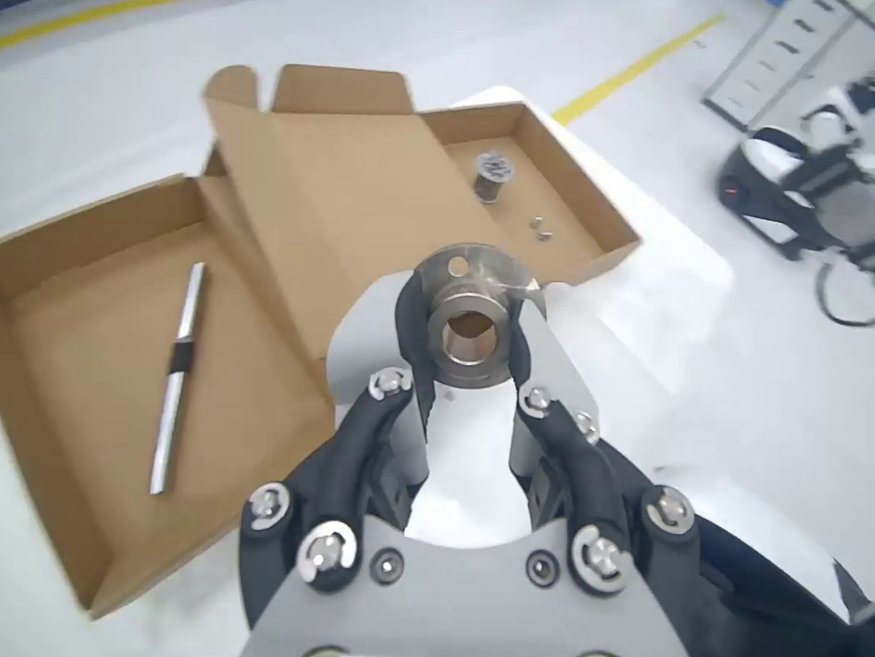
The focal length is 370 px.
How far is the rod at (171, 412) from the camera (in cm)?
36.4
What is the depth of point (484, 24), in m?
2.100
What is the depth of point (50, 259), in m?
0.352
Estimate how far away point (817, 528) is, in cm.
113.2
